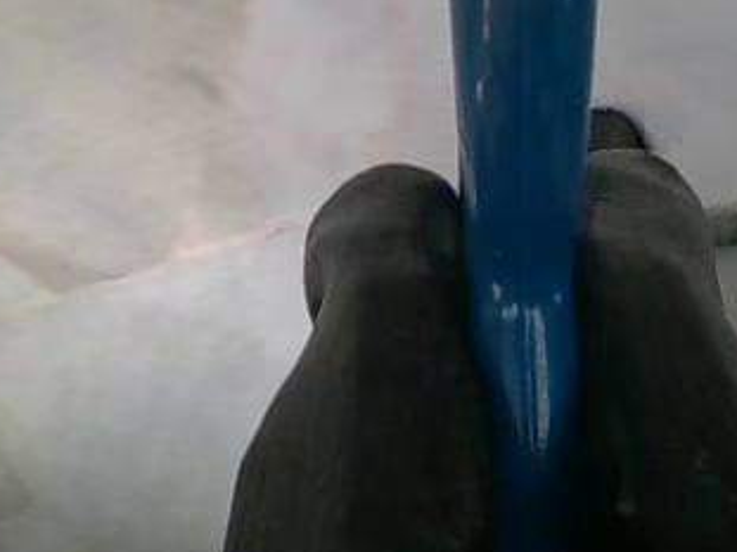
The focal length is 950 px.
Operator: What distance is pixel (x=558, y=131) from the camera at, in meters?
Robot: 0.068 meters
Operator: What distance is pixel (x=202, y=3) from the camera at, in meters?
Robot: 0.621 meters
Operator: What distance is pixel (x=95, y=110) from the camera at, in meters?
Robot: 0.645 meters
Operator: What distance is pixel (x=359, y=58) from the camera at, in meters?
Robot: 0.615 meters
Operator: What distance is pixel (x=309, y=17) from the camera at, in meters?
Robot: 0.613 meters
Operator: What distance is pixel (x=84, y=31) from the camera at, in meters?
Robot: 0.636 meters
